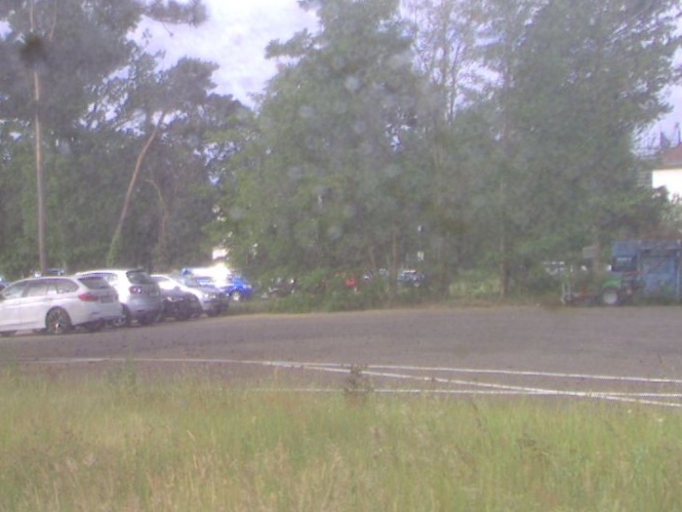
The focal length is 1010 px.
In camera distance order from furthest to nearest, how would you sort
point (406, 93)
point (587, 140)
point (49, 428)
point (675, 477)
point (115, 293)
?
point (406, 93) → point (587, 140) → point (115, 293) → point (49, 428) → point (675, 477)

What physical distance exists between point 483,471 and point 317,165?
25.8 m

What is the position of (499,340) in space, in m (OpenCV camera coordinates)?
(2.46, 1.30, 16.81)

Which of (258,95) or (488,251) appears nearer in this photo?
(258,95)

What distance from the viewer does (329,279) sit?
30.8 metres

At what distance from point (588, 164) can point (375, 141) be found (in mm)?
5911

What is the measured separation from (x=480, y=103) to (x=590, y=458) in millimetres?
23923

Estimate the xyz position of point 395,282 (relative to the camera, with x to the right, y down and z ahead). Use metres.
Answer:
(1.53, 0.79, 31.28)

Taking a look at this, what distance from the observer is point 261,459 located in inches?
222

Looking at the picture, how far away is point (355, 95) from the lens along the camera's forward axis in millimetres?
29716

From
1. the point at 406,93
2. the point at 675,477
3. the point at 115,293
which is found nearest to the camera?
the point at 675,477

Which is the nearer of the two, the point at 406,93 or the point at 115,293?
the point at 115,293

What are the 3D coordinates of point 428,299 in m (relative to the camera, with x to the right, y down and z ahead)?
(2.46, 1.24, 30.78)

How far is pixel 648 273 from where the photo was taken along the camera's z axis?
94.9 feet

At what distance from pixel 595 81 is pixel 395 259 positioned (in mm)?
7270

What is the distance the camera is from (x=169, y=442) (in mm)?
5783

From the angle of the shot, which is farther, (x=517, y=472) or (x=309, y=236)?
(x=309, y=236)

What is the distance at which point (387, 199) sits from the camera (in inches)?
1127

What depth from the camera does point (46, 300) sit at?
941 inches

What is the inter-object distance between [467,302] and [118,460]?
2455cm

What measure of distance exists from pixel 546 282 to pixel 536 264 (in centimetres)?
419

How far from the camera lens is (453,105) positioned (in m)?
29.5

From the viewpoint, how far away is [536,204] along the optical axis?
28995 millimetres
